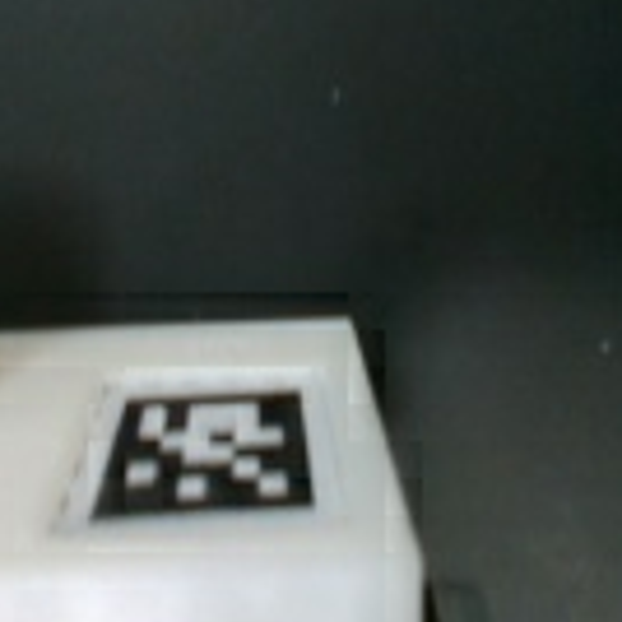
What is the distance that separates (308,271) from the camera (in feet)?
0.336

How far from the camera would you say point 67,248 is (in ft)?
0.334

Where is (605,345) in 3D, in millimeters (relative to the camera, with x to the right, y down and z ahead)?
(41, 3, 104)

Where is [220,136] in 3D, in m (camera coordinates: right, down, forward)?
(-0.012, -0.013, 0.100)

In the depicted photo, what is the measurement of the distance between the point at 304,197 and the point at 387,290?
0.014 metres

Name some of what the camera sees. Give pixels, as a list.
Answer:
- box (34, 503)

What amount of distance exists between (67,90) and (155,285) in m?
0.019

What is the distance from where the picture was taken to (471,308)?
0.103 meters

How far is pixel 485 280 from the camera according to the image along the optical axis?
0.103 m

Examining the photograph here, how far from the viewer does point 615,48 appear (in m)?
0.098

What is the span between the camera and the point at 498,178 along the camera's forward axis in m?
0.101

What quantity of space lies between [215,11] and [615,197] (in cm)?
5.6

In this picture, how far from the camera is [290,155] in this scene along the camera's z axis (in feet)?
0.329

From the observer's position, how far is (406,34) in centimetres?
9.8
